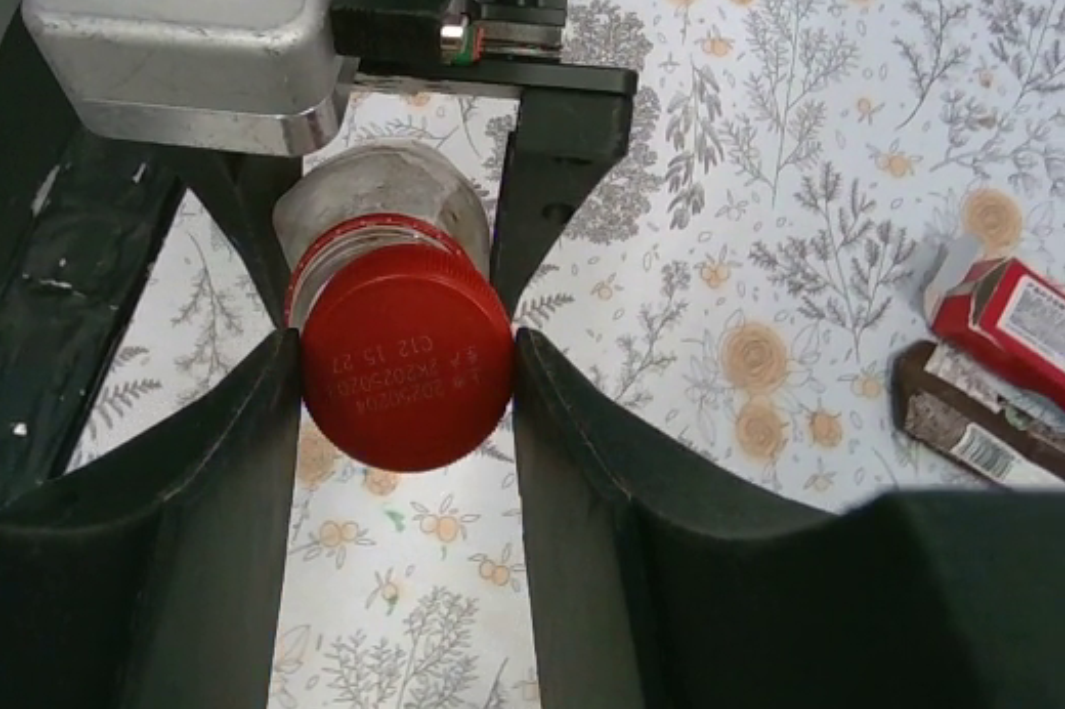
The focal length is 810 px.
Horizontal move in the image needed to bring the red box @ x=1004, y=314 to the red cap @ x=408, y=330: left.
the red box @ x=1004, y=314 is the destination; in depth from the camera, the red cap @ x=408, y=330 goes farther
